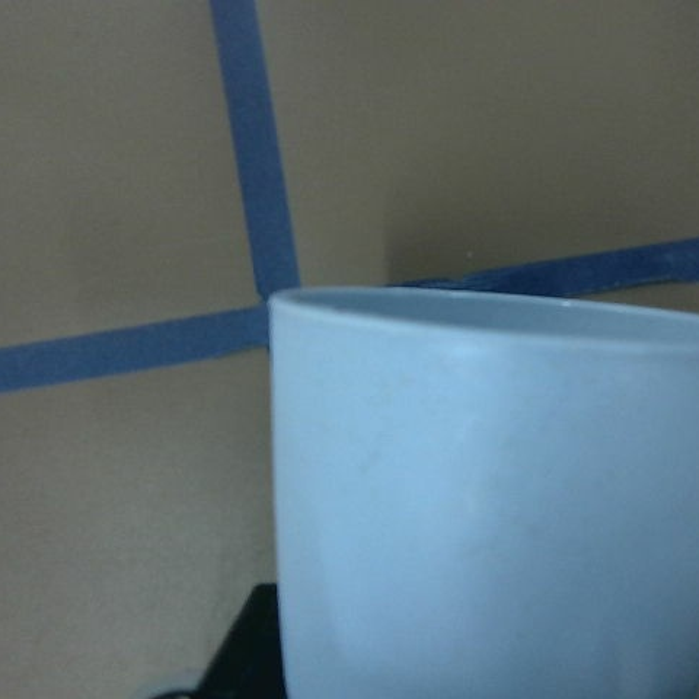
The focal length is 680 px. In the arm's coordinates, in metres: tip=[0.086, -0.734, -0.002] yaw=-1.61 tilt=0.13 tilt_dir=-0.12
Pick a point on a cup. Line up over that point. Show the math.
Cup: pixel (513, 472)
Where the gripper would land: (493, 595)
Gap right in the picture ~ -0.002 m
Gap up in the picture ~ 0.039 m
Picture right, in the arm's axes = (cos(yaw), sin(yaw)) = (cos(-1.61), sin(-1.61)) = (-0.039, -0.999)
Picture up, in the arm's axes = (-sin(yaw), cos(yaw)) = (0.999, -0.039)
Move = gap right * picture right + gap up * picture up = -0.002 * (-0.039, -0.999) + 0.039 * (0.999, -0.039) = (0.039, 0.000) m
Goal = tip + move = (0.086, -0.734) + (0.039, 0.000) = (0.125, -0.734) m
Length of the move = sqrt(0.039**2 + 0.000**2) = 0.039 m
Lined up already (within 0.02 m)? 0.039 >= 0.02, so no
